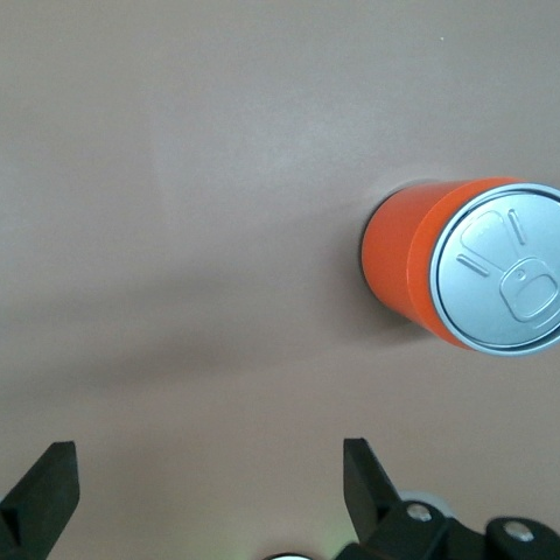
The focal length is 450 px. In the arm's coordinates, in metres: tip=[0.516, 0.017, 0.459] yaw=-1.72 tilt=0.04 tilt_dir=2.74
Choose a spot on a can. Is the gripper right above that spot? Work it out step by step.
Can: at (490, 261)
Going straight down, the gripper lands at: (233, 272)
Error right in the picture ≈ 0.243 m
Error up in the picture ≈ 0.036 m
Picture right, in the arm's axes = (cos(yaw), sin(yaw)) = (cos(-1.72), sin(-1.72)) = (-0.149, -0.989)
Picture up, in the arm's axes = (-sin(yaw), cos(yaw)) = (0.989, -0.149)
Move = error right × picture right + error up × picture up = 0.243 × (-0.149, -0.989) + 0.036 × (0.989, -0.149) = (-0.001, -0.246) m
Goal = tip + move = (0.516, 0.017) + (-0.001, -0.246) = (0.515, -0.229) m
Distance to move = √((-0.001)² + (-0.246)²) = 0.246 m
Lined up (within 0.02 m)? 0.246 ≥ 0.02, so no
